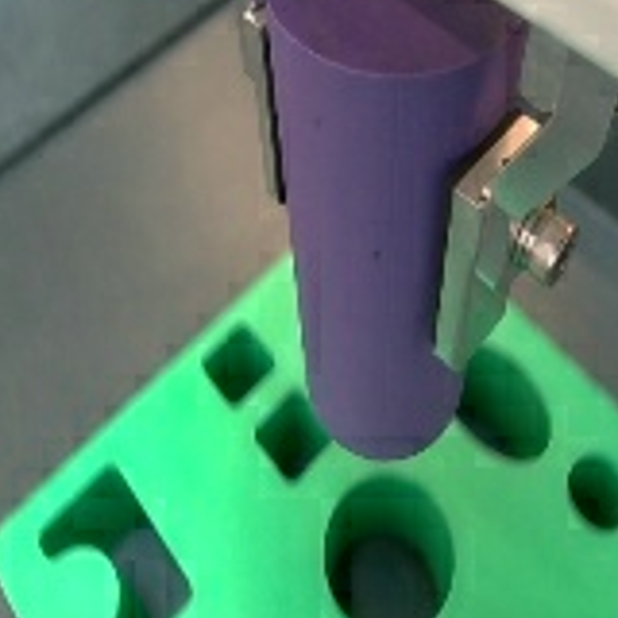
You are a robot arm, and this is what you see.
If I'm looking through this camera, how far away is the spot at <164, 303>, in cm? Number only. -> 37.0
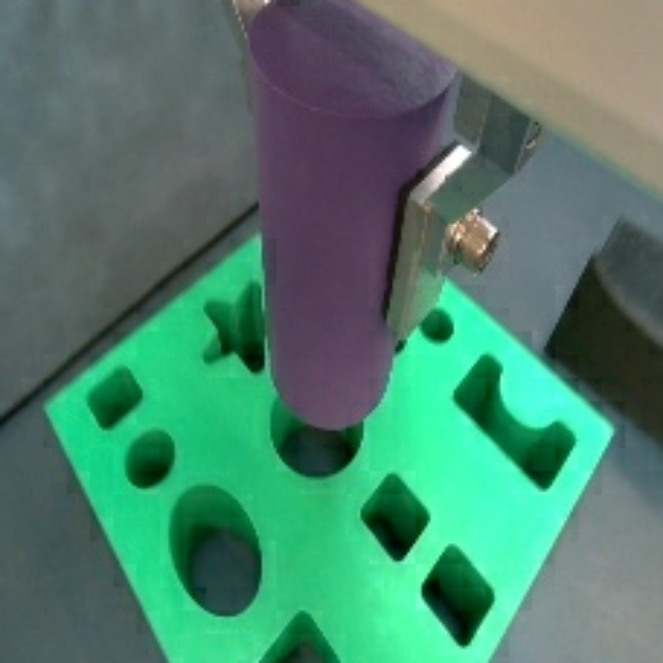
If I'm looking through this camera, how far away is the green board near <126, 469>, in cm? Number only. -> 24.0
